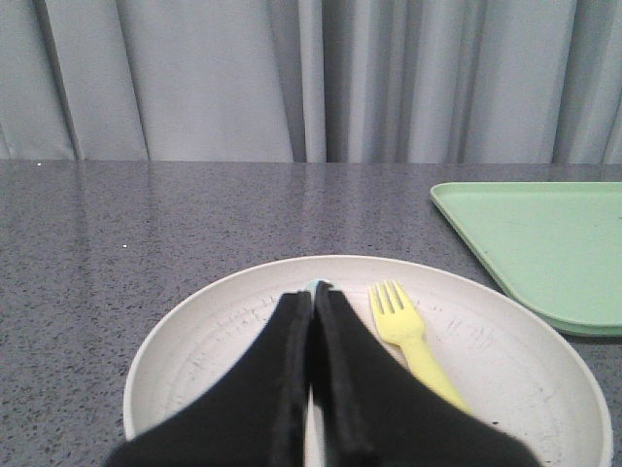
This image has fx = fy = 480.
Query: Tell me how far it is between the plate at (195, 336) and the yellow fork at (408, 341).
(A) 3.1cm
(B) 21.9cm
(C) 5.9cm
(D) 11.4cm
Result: D
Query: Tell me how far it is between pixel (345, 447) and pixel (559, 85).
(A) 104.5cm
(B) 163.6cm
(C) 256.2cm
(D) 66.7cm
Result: D
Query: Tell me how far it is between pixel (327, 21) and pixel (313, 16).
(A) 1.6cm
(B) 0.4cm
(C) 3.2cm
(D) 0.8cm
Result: C
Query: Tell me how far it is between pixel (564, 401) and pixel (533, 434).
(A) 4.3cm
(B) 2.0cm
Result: B
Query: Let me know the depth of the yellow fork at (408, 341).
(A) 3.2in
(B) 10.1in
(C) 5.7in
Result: B
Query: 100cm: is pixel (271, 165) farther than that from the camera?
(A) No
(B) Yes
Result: A
